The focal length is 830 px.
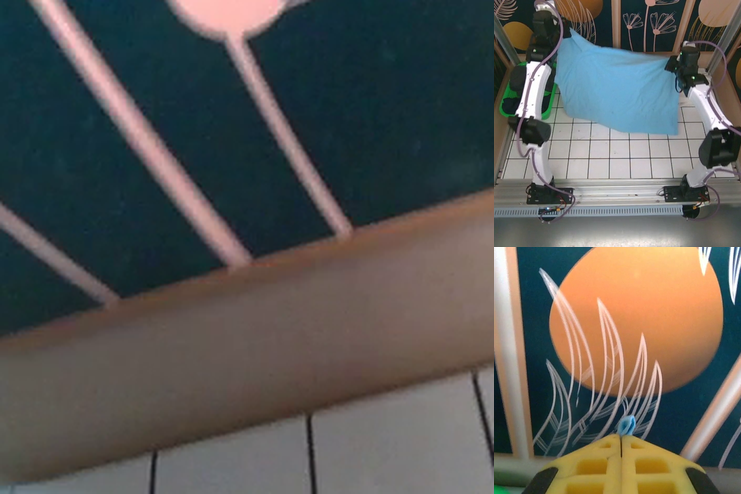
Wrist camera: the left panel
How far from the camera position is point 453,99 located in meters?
0.359

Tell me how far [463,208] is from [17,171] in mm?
206

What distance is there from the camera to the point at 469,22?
0.335m

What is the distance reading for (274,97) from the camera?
35.8cm

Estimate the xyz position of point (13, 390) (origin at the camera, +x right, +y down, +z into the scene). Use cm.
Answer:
(-13.2, 8.2, 48.5)

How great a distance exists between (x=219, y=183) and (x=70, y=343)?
13.6 centimetres

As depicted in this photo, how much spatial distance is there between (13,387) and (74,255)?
11.2 centimetres

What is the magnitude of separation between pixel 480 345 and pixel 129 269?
199 millimetres

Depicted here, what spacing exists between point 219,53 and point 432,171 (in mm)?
112

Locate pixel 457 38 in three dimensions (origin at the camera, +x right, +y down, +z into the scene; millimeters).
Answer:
(86, -85, 340)

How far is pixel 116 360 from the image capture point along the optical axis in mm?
470

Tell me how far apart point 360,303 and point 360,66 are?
5.51 inches

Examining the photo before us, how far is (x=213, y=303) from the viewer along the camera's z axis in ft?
1.444

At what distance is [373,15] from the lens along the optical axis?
33.4cm

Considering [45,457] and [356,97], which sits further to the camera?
[45,457]

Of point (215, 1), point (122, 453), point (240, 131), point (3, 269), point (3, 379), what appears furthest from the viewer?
point (122, 453)

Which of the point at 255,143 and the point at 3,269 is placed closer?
the point at 255,143

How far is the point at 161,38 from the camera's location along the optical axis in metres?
0.341

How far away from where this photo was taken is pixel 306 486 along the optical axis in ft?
1.480

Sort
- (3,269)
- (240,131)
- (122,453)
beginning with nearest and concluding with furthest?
(240,131)
(3,269)
(122,453)

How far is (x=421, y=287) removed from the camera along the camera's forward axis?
43.2 cm

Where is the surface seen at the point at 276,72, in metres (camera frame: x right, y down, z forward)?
(0.013, -0.071, 0.351)
